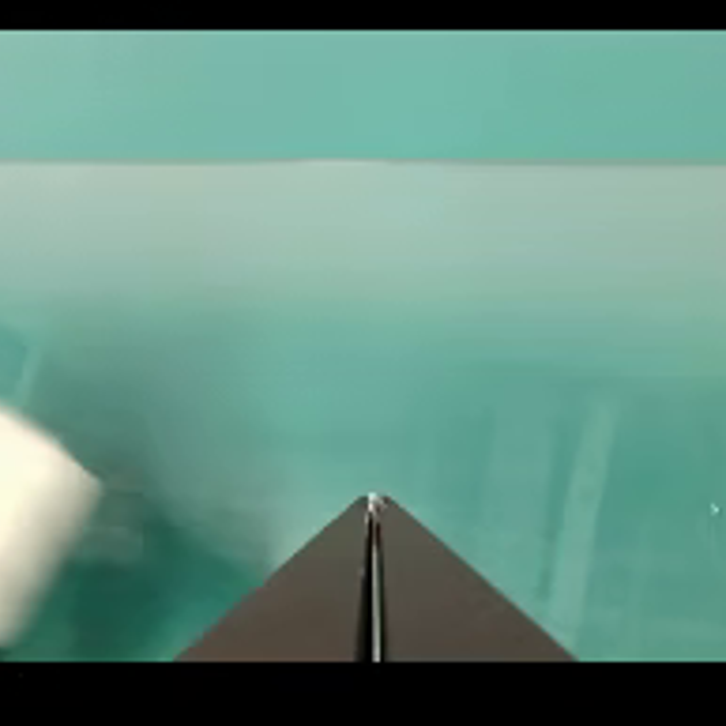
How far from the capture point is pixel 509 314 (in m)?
0.60

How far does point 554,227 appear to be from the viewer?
62.1cm

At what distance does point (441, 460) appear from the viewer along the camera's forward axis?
0.56m

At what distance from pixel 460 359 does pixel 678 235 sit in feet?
0.56

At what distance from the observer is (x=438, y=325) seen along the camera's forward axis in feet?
1.99

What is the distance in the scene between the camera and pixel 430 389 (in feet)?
1.92

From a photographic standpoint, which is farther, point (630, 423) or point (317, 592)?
point (630, 423)

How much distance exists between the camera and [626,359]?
0.57m

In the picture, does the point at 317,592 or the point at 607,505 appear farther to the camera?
the point at 607,505

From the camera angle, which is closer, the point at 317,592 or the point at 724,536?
the point at 317,592

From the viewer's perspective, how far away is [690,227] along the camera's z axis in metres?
0.60

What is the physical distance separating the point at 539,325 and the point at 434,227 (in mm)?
112

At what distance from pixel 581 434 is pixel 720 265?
151 millimetres

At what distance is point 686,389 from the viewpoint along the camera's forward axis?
0.56 metres

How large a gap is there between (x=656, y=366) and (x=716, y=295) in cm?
6.4

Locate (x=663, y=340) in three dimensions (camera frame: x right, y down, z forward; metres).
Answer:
(0.196, -0.015, 0.573)

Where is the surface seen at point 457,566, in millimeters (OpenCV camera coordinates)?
(15, 32, 135)

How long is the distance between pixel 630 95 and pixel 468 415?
0.838 ft

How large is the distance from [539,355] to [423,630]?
480mm

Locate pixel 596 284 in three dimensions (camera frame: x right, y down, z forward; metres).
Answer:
(0.159, -0.054, 0.598)

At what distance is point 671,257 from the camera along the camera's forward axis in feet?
1.96
